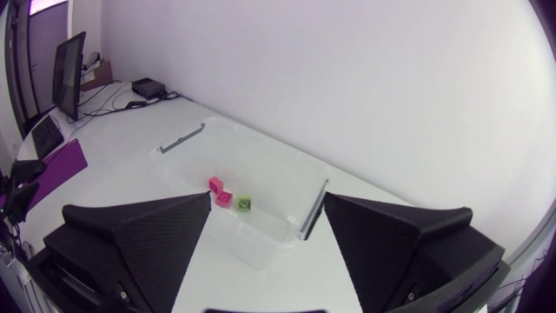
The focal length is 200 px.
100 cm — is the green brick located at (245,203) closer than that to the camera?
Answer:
Yes.
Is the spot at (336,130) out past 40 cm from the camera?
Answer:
Yes.
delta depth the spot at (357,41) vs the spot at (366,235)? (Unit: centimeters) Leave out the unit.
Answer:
34.0
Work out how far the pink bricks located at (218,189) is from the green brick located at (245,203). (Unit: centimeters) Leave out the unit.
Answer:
7.3
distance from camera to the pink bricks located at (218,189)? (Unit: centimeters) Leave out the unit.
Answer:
44.4
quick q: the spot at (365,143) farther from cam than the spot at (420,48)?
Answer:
Yes.
